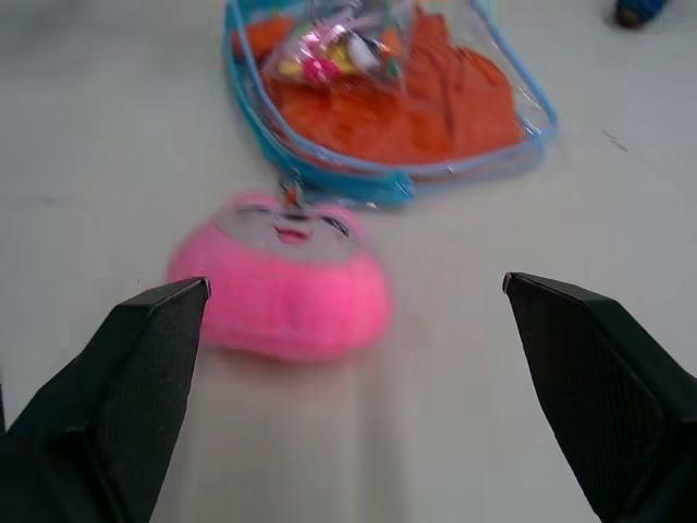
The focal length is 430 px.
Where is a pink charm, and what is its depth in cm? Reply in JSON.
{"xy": [301, 294], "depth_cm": 16.4}
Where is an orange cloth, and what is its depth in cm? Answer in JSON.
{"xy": [455, 109], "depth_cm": 28.8}
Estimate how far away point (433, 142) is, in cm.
27.1
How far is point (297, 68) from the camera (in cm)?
27.3
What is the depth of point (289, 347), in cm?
16.7
